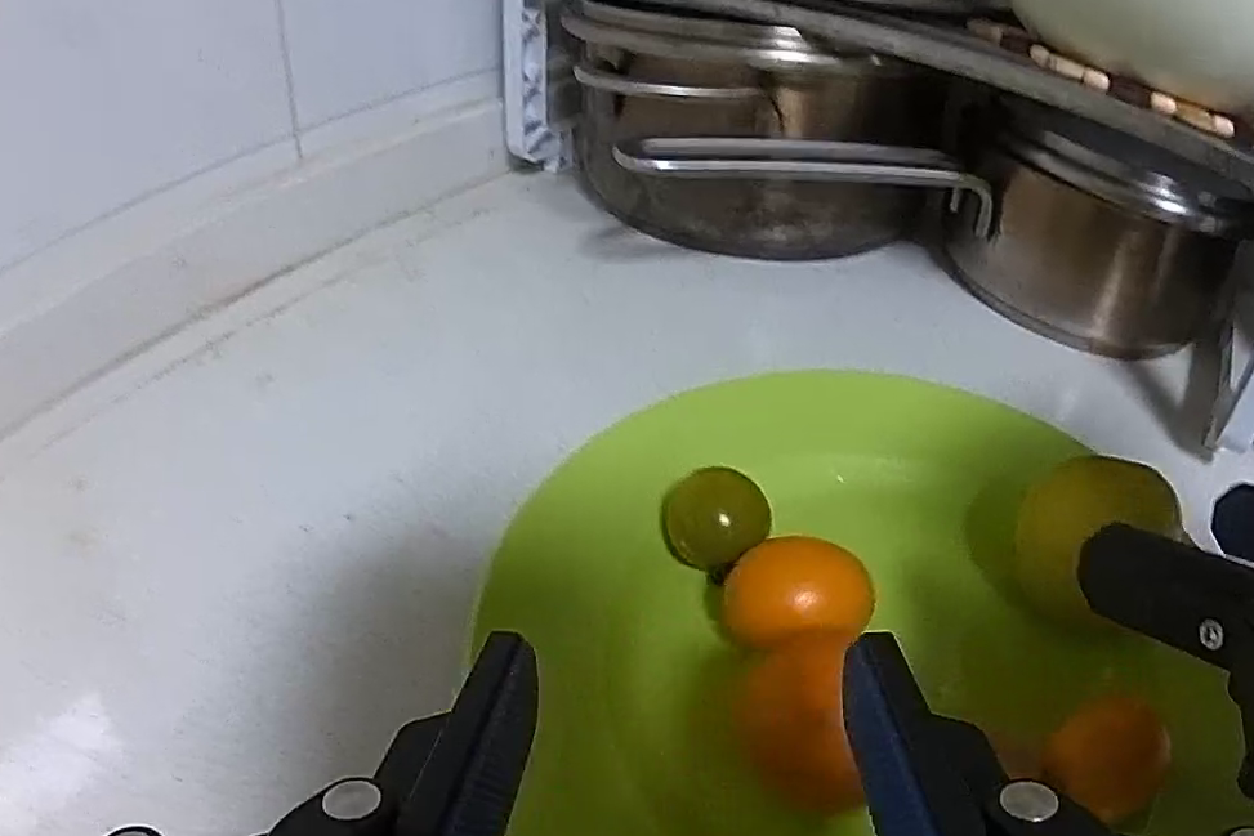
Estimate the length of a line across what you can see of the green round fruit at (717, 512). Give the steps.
True size ≈ 2.9 cm
Edges: (671, 549), (755, 484)
Apparent size = √((755 − 671)² + (549 − 484)²) = 106 px
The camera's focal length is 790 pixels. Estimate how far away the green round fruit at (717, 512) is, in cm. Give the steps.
Depth = focal length × true size / apparent size = 790 × 2.9 / 106 = 21.6 cm
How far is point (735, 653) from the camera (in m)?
0.204
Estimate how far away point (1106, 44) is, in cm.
22.7
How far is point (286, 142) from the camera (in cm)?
33.0
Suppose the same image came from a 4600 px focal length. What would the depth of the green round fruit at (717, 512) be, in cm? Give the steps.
Depth = focal length × true size / apparent size = 4600 × 2.9 / 106 = 125.8 cm
